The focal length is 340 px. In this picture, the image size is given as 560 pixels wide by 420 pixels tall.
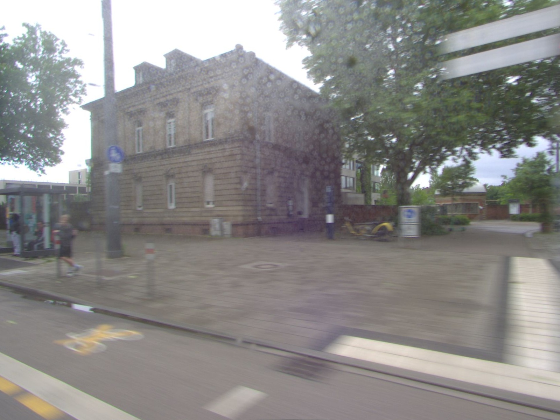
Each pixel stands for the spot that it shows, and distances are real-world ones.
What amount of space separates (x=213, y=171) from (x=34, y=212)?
888 cm

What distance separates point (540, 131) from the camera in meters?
24.7

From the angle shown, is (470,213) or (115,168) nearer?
(115,168)

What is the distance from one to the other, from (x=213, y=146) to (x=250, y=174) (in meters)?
2.82

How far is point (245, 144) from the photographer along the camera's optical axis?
63.4 ft

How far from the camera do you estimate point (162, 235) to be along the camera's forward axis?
69.4 ft

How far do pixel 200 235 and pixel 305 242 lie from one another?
719 cm

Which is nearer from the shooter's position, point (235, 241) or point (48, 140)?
point (235, 241)

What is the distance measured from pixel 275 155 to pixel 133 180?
35.4 ft

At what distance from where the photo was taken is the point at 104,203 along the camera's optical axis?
27047 millimetres

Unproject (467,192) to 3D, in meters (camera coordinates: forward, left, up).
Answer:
(42.01, -23.25, 2.12)

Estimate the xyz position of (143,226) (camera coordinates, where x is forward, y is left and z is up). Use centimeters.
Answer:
(2417, 949, -108)

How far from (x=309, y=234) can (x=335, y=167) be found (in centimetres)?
920

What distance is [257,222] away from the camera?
19837 millimetres

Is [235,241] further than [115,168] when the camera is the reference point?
Yes

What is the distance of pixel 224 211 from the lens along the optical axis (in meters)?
19.8

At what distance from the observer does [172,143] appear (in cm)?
2405

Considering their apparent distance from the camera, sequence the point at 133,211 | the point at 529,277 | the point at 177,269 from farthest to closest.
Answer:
1. the point at 133,211
2. the point at 177,269
3. the point at 529,277

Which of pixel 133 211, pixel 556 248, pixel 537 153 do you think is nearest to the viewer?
pixel 556 248

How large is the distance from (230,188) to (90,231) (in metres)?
14.9

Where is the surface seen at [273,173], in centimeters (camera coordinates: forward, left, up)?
(2181, 38, 225)

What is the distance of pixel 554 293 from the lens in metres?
6.43

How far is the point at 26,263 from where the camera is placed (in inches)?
453
